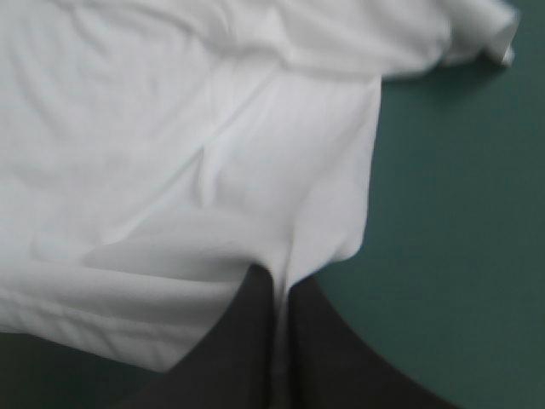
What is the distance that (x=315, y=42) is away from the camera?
357 mm

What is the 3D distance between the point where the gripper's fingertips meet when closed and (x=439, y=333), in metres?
0.214

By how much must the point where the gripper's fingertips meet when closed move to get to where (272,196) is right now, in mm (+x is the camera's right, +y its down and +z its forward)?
(0, -23, 195)

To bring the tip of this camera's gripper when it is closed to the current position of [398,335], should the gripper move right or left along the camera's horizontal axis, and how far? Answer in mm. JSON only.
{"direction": "right", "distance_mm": 86}

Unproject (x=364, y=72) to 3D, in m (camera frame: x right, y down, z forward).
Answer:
(0.077, -0.093, 0.349)

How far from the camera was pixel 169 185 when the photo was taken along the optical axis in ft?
1.068

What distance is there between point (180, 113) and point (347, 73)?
0.142 meters

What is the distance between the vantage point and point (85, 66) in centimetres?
35.9

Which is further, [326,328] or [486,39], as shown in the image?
[486,39]

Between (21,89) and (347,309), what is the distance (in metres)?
0.316

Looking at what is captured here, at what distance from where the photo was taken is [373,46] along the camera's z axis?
35.4 centimetres

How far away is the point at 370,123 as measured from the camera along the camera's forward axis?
33.6 cm

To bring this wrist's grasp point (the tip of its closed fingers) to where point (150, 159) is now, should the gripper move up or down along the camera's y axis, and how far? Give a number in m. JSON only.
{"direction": "up", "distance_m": 0.052}

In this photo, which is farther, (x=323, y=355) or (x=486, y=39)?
(x=486, y=39)

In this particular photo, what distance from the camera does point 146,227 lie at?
31.3 cm

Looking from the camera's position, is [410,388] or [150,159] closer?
[410,388]

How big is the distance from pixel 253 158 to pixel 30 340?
0.201 meters

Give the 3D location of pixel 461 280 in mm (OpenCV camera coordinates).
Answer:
(134, 68, 300)

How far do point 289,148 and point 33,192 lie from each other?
7.92 inches

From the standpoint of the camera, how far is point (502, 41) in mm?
339

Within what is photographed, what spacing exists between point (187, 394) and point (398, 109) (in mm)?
313

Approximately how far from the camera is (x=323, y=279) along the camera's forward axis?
11.89 inches

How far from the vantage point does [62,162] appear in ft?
1.095

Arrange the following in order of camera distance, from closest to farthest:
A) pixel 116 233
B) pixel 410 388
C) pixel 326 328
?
pixel 410 388 → pixel 326 328 → pixel 116 233

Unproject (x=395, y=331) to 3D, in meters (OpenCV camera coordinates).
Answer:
(0.085, 0.101, 0.290)

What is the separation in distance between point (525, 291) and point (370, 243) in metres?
0.110

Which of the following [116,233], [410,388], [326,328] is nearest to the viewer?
[410,388]
